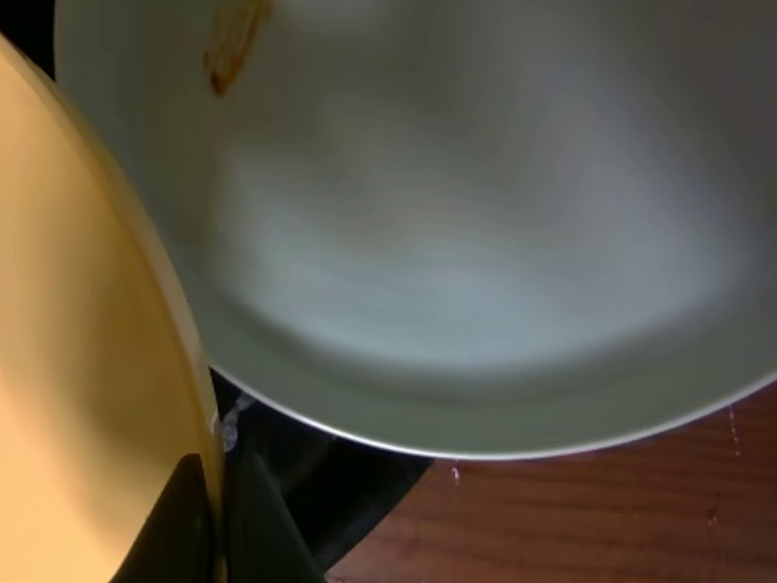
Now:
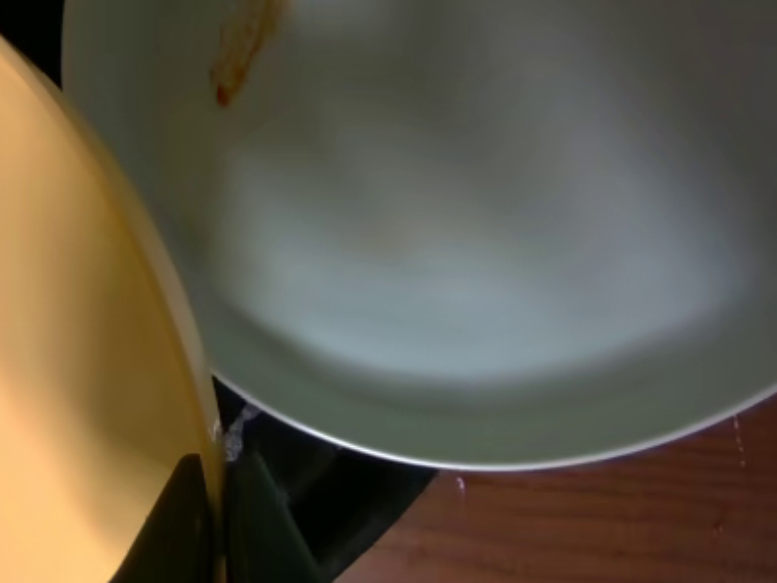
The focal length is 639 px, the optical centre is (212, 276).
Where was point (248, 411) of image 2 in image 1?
[243, 400]
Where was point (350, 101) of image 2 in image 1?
[346, 88]
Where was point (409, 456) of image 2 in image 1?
[406, 446]
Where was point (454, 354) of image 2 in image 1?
[449, 343]
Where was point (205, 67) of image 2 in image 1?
[200, 54]
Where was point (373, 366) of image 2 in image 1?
[369, 355]
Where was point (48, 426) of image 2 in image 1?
[39, 414]
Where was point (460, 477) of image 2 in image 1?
[455, 467]
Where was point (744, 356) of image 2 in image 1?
[740, 345]
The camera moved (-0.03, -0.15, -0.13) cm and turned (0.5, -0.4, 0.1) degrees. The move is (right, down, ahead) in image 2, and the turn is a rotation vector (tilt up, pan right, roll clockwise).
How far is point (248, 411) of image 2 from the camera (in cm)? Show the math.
Same point in image 1: (243, 400)
Lens distortion: small
With the camera's turn undone = (243, 400) rotated by (-0.5, 0.4, -0.1) degrees = (248, 406)
Shift in y = 406 - 411 = -5 px, too small to triangulate
Depth ~ 18.4 cm
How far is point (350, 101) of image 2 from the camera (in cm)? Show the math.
Same point in image 1: (346, 88)
Lens distortion: small
With the camera's turn undone = (346, 88) rotated by (-0.5, 0.4, -0.1) degrees = (350, 94)
Shift in y = 94 - 101 = -7 px, too small to triangulate
Depth ~ 16.9 cm
